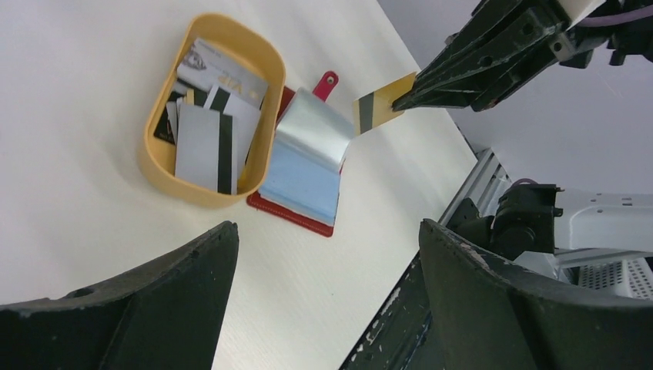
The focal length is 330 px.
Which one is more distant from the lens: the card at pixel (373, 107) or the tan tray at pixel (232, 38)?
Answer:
The tan tray sits farther back.
